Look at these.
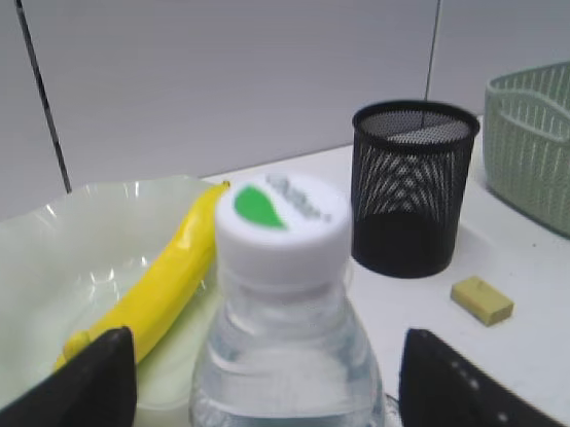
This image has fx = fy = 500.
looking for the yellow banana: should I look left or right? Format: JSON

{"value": "left"}

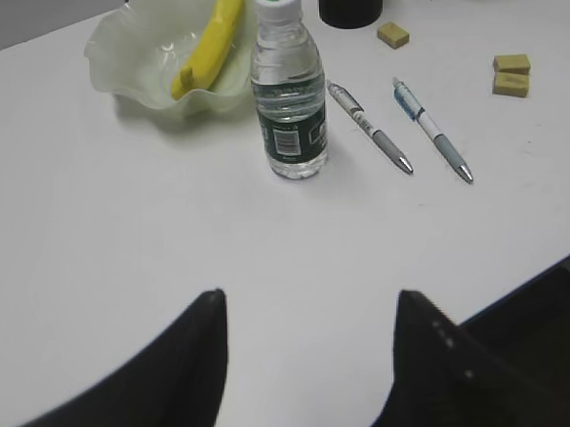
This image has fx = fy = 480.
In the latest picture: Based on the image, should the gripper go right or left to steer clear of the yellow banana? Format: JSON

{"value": "right"}

